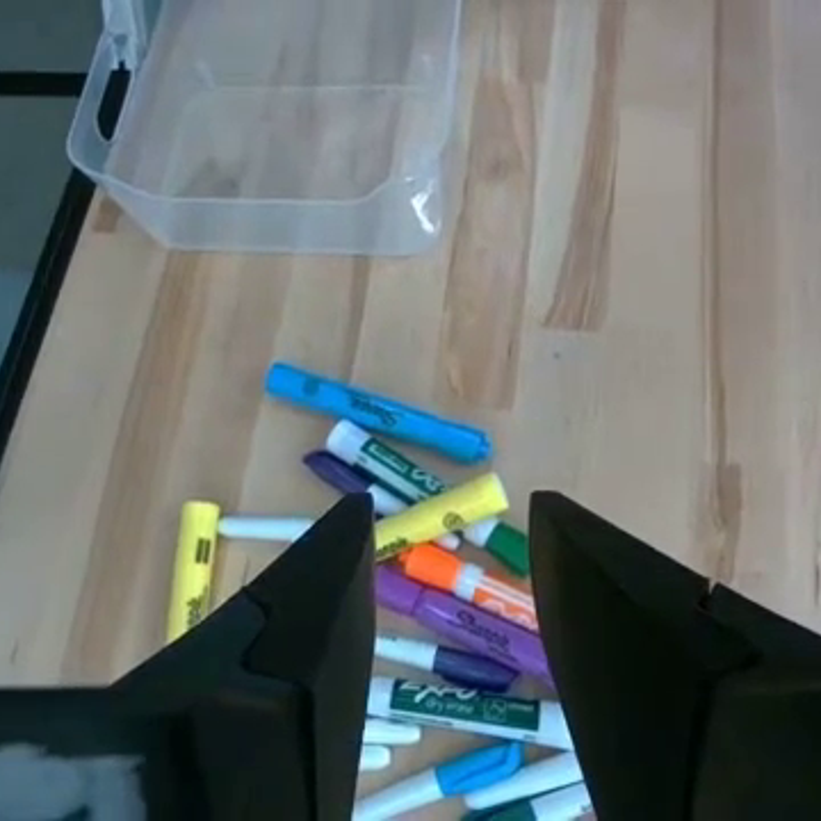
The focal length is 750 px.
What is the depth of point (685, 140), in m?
0.425
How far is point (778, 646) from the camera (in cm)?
6.3
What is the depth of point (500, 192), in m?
0.428
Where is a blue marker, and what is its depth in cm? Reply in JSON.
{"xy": [322, 395], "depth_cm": 37.9}
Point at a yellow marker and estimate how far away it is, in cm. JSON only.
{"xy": [475, 500], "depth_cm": 32.9}
